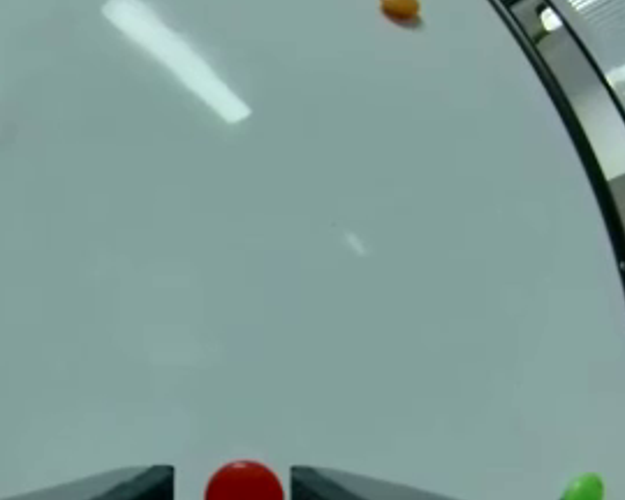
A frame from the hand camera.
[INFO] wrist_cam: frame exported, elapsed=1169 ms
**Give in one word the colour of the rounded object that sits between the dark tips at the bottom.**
Red

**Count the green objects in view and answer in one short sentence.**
There is one green object.

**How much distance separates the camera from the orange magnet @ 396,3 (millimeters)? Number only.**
223

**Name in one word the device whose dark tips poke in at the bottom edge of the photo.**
Gripper

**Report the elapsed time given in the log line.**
1169 ms

